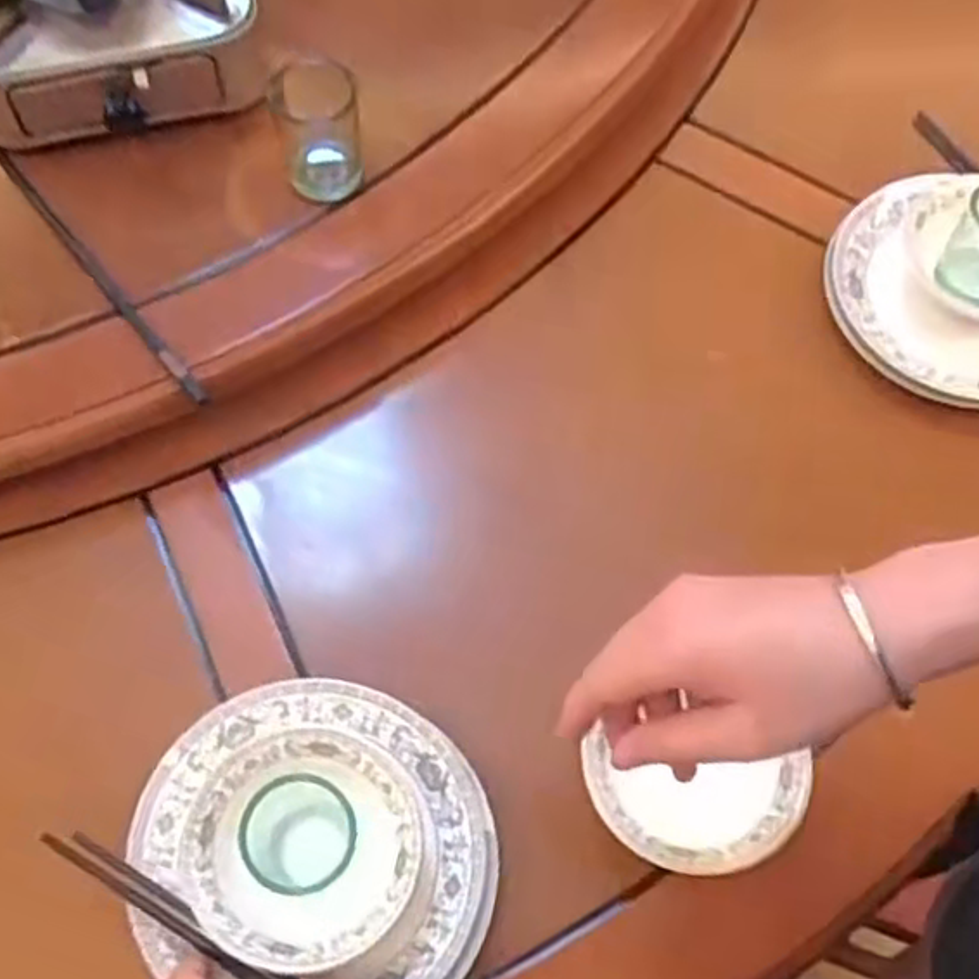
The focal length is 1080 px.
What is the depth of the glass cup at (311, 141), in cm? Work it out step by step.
Endpoints: (311, 57), (325, 207)
Real size ≈ 8.8 cm
Apparent size = √((325 − 311)² + (207 − 57)²) = 151 px
Depth = focal length × real size ÷ apparent size = 1080 × 8.8 ÷ 151 = 62.9 cm
